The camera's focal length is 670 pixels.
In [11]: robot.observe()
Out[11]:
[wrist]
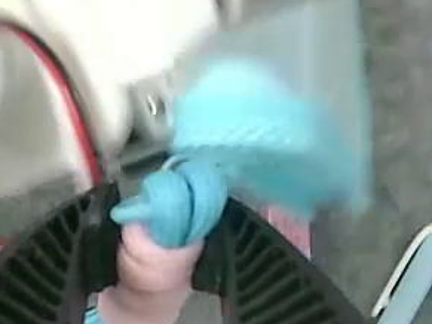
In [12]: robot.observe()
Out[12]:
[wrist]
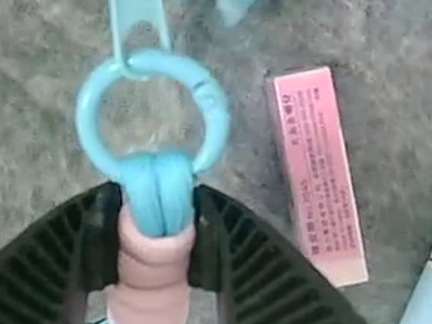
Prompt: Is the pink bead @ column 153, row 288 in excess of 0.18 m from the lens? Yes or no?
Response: No.

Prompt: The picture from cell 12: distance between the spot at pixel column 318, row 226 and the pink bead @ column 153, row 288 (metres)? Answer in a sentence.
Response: They're about 0.064 m apart.

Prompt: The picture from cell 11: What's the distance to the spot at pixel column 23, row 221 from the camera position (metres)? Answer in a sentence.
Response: I'd say 0.257 m.

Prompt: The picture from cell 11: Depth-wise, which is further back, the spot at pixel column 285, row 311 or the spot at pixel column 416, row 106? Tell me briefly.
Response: The spot at pixel column 416, row 106, by depth.

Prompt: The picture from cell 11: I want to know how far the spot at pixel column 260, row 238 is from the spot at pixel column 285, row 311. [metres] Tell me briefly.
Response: ~0.020 m

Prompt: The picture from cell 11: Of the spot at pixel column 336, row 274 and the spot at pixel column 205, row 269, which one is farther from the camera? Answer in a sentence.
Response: The spot at pixel column 336, row 274 lies farther out.

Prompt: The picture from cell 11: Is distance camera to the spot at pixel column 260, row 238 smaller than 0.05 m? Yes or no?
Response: No.

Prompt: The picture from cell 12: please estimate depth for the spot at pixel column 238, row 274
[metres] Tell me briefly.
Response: Approximately 0.111 m.

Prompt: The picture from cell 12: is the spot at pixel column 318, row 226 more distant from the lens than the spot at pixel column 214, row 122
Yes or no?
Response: Yes.

